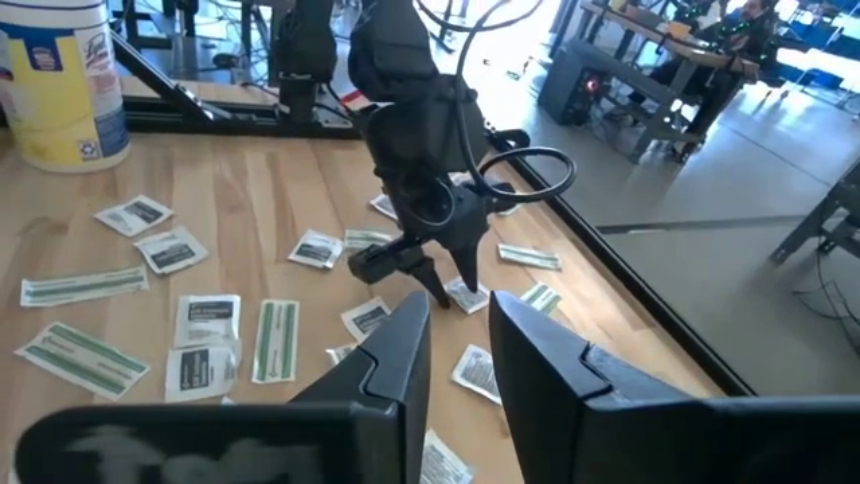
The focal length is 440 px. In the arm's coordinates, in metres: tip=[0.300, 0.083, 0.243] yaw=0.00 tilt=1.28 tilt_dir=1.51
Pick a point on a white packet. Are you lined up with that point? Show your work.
White packet: at (317, 249)
Going straight down, the gripper lands: below the picture
Error right in the picture ≈ -0.091 m
Error up in the picture ≈ 0.311 m
Picture right, in the arm's axes = (cos(yaw), sin(yaw)) = (cos(0.00), sin(0.00)) = (1.000, 0.000)
Picture up, in the arm's axes = (-sin(yaw), cos(yaw)) = (0.000, 1.000)
Move = error right · picture right + error up · picture up = -0.091 · (1.000, 0.000) + 0.311 · (0.000, 1.000) = (-0.091, 0.311) m
New position = tip + move = (0.300, 0.083) + (-0.091, 0.311) = (0.209, 0.394) m
Distance to move = √((-0.091)² + 0.311²) = 0.324 m
Lined up (within 0.02 m)? 0.324 ≥ 0.02, so no
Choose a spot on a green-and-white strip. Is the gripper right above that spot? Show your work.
Green-and-white strip: at (63, 350)
Going straight down, the gripper lands: below the picture
Error right in the picture ≈ -0.254 m
Error up in the picture ≈ 0.138 m
Picture right, in the arm's axes = (cos(yaw), sin(yaw)) = (cos(0.00), sin(0.00)) = (1.000, 0.000)
Picture up, in the arm's axes = (-sin(yaw), cos(yaw)) = (0.000, 1.000)
Move = error right · picture right + error up · picture up = -0.254 · (1.000, 0.000) + 0.138 · (0.000, 1.000) = (-0.254, 0.138) m
New position = tip + move = (0.300, 0.083) + (-0.254, 0.138) = (0.046, 0.221) m
Distance to move = √((-0.254)² + 0.138²) = 0.289 m
Lined up (within 0.02 m)? 0.289 ≥ 0.02, so no
